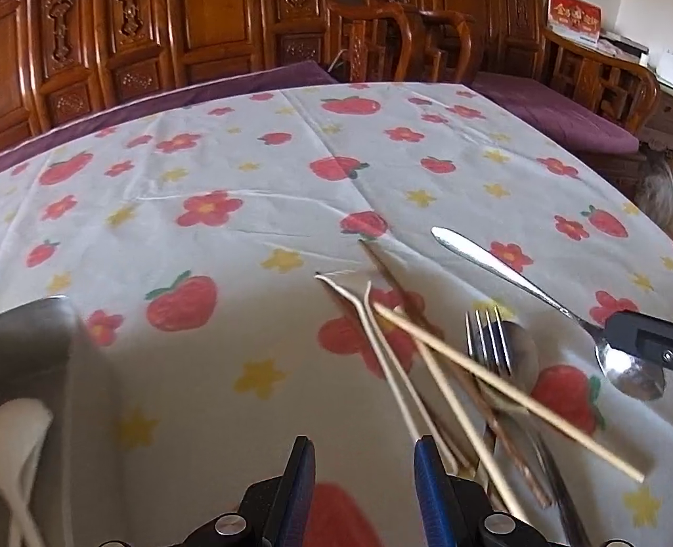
### How far back from the lens is pixel (501, 535)?
6.3 centimeters

### please estimate depth for pixel (253, 18)
100.5 centimeters

### what is distance between pixel (547, 259) and pixel (218, 198)
27.4 centimeters

### Is pixel (471, 176) less than 62 centimeters away from where the picture was taken? (yes/no)
yes

### what depth is pixel (470, 227) at
30.9 centimeters

